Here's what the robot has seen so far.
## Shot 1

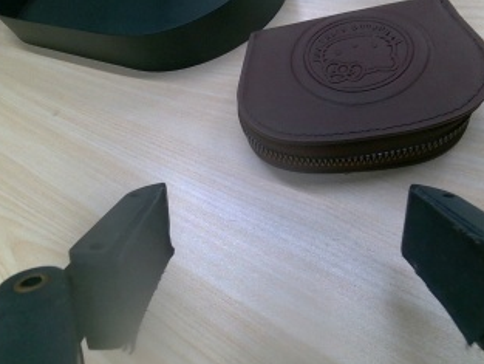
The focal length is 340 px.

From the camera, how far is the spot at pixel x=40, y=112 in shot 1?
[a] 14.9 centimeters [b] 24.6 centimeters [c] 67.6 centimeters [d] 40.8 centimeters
[b] 24.6 centimeters
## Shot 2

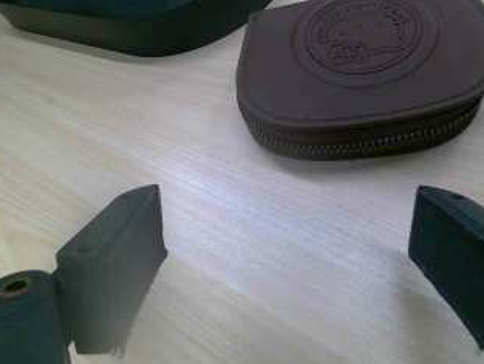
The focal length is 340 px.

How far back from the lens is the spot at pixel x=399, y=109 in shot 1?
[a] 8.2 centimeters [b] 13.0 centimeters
[b] 13.0 centimeters
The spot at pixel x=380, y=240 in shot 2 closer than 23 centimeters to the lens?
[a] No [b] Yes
[b] Yes
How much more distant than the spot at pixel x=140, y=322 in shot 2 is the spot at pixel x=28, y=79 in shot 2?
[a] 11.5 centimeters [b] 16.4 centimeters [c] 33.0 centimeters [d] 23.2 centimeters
[a] 11.5 centimeters
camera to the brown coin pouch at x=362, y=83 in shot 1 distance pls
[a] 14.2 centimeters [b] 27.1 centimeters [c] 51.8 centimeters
[a] 14.2 centimeters
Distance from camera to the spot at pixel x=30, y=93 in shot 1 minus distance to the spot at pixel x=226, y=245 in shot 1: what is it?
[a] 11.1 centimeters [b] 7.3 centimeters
[a] 11.1 centimeters
